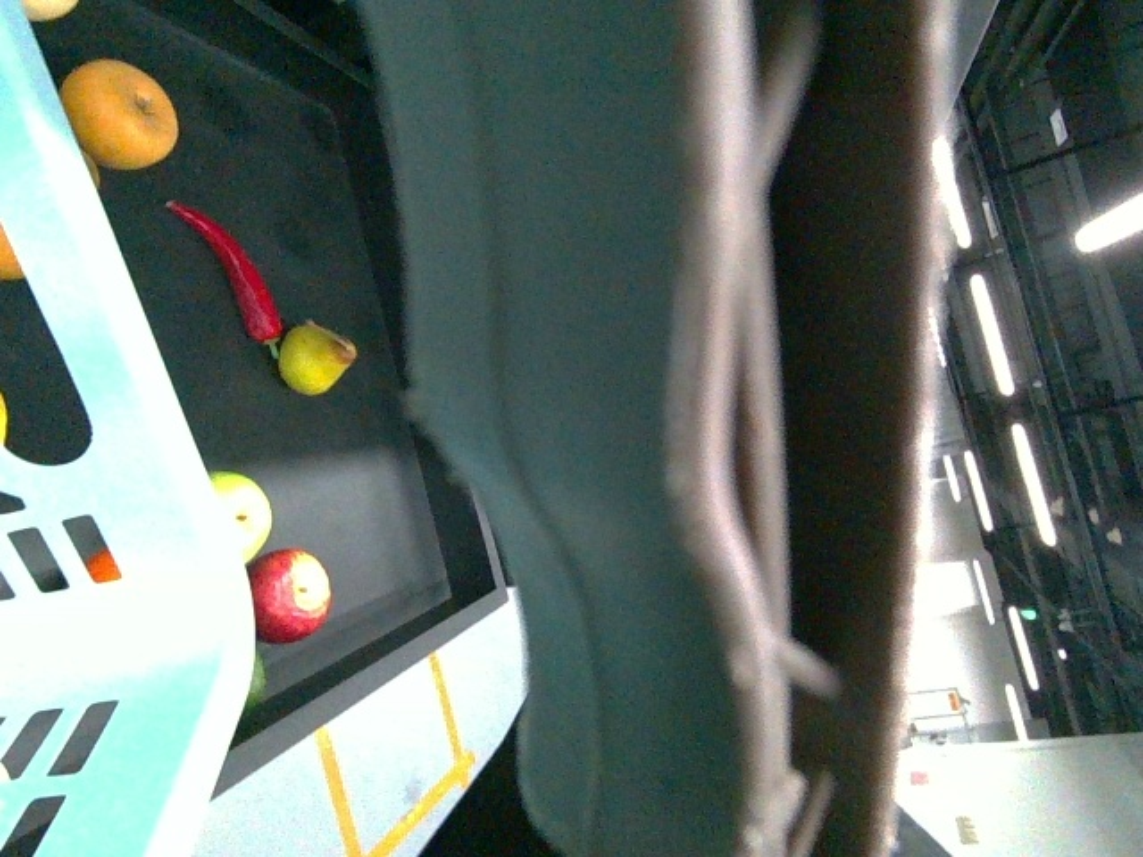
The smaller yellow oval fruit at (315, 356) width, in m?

Maybe 0.063 m.

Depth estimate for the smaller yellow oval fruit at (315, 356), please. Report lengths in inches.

Looks like 28.0 in.

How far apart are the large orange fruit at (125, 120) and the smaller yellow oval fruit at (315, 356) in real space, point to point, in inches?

It comes to 9.8 in.

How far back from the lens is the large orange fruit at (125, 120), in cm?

Its depth is about 55.0 cm.

